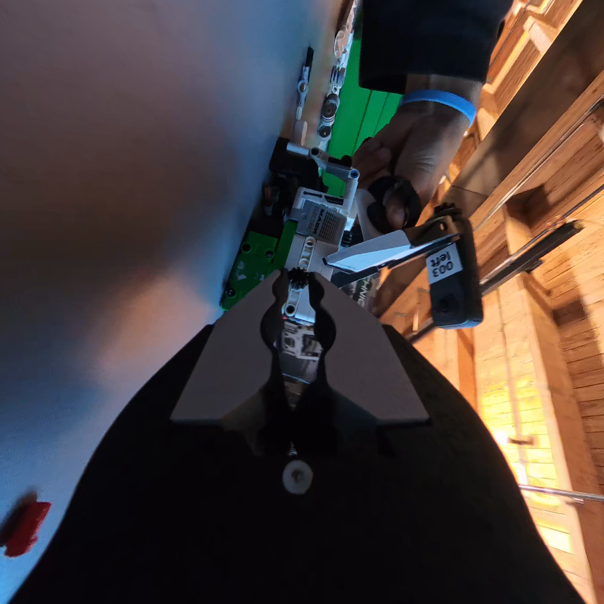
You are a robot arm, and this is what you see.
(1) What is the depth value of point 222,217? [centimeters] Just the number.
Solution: 13.1
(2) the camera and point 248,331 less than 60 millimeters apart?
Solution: No.
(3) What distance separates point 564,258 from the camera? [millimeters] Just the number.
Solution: 2904
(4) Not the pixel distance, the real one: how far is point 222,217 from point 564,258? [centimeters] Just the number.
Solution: 414.4
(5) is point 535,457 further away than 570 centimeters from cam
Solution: No.
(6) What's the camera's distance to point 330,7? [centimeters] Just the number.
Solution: 21.4
